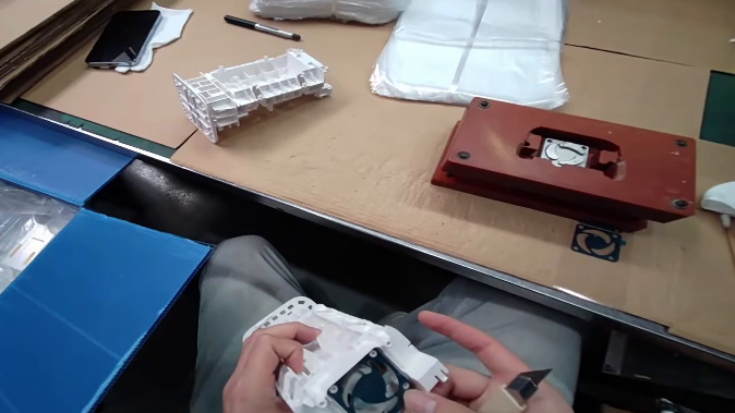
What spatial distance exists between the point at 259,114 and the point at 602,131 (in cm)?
37.0

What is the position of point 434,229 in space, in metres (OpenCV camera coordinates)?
(0.066, 0.031, 0.379)

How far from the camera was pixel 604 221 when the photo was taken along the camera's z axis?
400 mm

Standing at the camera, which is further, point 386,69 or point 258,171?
point 386,69

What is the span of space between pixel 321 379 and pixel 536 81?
49.7 centimetres

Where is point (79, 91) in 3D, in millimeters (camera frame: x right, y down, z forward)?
(-398, -211, 424)

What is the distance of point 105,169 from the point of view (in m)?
0.417

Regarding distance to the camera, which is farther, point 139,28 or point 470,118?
point 139,28

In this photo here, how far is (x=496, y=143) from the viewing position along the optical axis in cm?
36.5

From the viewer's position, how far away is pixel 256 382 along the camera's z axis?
0.210 m

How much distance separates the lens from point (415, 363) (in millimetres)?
215

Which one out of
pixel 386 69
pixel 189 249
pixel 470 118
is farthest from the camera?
pixel 386 69

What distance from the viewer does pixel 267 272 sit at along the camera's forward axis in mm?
514

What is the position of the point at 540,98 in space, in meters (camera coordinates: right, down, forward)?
(0.204, -0.174, 0.462)

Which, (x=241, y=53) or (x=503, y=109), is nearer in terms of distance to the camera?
(x=503, y=109)

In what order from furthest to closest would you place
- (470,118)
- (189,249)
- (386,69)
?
1. (386,69)
2. (470,118)
3. (189,249)

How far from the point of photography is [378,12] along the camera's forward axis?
50.8 centimetres

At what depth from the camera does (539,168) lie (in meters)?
0.356

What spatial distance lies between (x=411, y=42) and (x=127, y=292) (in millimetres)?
527

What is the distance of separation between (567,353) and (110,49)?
78.5 centimetres

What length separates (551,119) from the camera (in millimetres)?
391

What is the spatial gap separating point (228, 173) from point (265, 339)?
250mm

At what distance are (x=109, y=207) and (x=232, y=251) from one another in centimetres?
80.5
